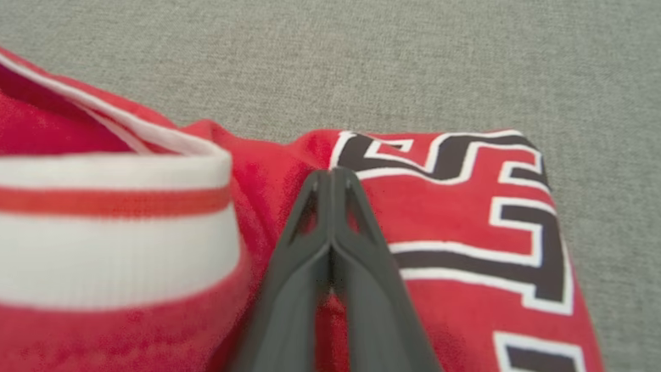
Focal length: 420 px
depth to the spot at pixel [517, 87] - 15.5 centimeters
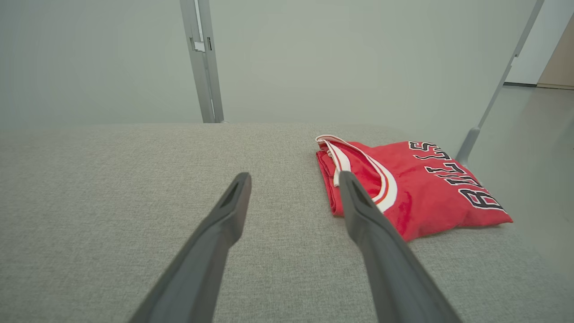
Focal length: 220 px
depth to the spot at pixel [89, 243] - 20.2 centimeters
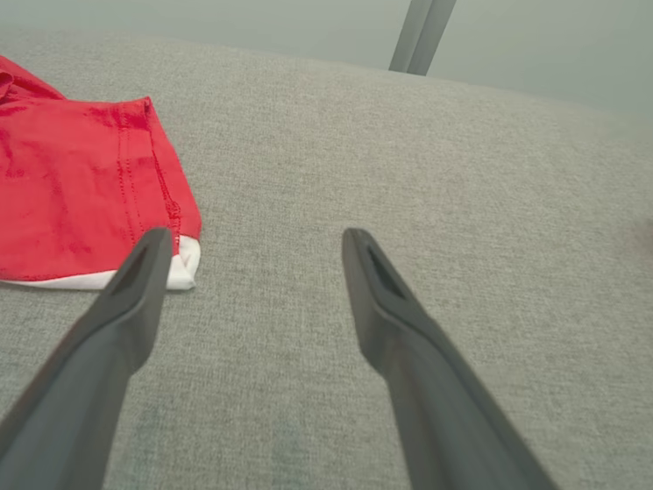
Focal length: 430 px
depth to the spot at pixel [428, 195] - 25.8 centimeters
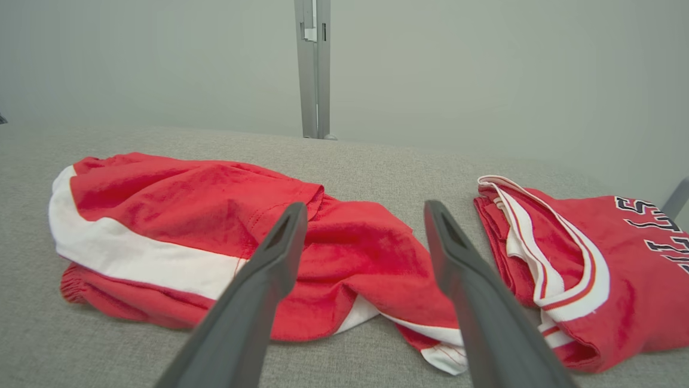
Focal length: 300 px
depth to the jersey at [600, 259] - 22.2 centimeters
